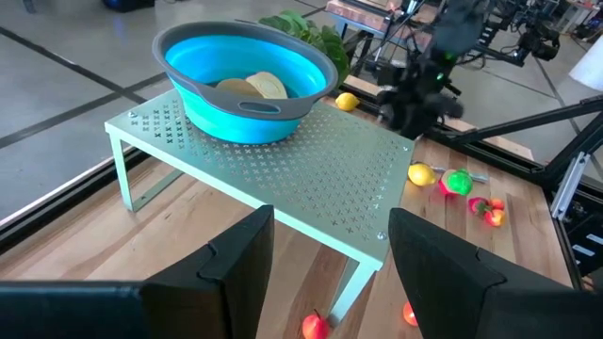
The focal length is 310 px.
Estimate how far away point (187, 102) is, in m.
0.306
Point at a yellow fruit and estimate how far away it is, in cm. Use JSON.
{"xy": [346, 102], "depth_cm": 74.7}
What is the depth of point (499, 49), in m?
1.590
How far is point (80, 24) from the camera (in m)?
2.584
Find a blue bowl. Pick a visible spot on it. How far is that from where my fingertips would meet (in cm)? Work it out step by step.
Where the fingertips would meet: pixel (331, 225), depth ~ 11.0 cm
Blue bowl: pixel (208, 52), depth ~ 39.1 cm
Forward = object depth - fingertip depth = 39.1 - 11.0 = 28.1 cm
Right of the fingertips ~ -13.2 cm
Down from the fingertips ~ -17.3 cm
Straight-line distance = sqrt(forward**2 + right**2 + down**2) = sqrt(28.1**2 + (-13.2)**2 + (-17.3)**2) = 35.5 cm
